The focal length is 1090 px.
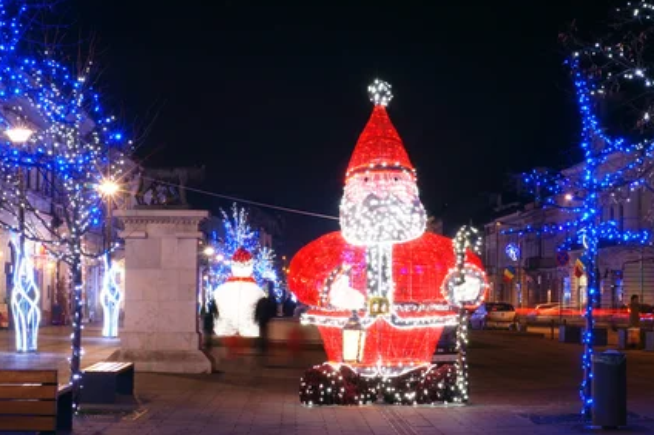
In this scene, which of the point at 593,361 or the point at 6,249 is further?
the point at 6,249

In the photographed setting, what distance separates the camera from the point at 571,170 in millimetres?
18235

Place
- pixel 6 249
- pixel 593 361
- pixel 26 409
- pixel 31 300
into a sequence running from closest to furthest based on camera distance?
1. pixel 26 409
2. pixel 593 361
3. pixel 31 300
4. pixel 6 249

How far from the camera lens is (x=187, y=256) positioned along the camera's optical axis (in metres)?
21.7

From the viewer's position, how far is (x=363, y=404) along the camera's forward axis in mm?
15847

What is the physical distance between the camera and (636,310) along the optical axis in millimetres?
38315

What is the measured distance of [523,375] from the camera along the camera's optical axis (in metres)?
22.8

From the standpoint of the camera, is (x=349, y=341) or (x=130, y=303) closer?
(x=349, y=341)

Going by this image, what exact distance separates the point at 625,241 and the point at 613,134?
10.5 feet

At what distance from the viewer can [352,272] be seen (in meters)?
16.0

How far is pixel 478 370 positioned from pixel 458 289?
8.59 metres

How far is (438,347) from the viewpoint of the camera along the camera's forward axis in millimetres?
23899

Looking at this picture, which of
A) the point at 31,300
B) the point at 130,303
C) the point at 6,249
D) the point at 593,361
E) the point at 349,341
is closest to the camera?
the point at 593,361

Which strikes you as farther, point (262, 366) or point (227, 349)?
point (227, 349)

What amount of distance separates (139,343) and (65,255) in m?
6.22

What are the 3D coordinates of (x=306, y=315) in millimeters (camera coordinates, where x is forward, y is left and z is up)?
(16384, 311, -1468)

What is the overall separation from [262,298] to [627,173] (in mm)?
28243

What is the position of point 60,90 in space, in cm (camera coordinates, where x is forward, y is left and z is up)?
(1800, 434, 208)

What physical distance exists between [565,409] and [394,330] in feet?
9.00

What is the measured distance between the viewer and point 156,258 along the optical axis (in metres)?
21.7

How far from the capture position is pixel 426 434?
1286 cm

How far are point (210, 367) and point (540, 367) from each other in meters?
8.24

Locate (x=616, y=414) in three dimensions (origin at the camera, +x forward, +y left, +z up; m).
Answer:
(13.01, -3.47, -2.36)
